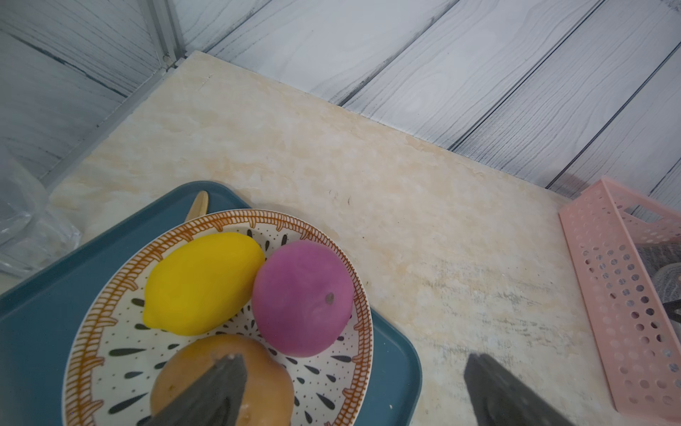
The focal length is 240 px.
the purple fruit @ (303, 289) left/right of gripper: Left
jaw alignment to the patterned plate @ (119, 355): Left: 15.9 cm / down: 6.7 cm
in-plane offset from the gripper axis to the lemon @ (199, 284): Left: 10.5 cm / down: 2.8 cm
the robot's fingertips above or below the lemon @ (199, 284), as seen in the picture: Below
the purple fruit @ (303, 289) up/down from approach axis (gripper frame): Down: 2.8 cm
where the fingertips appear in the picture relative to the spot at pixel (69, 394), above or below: Above
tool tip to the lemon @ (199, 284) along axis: 7.1 cm
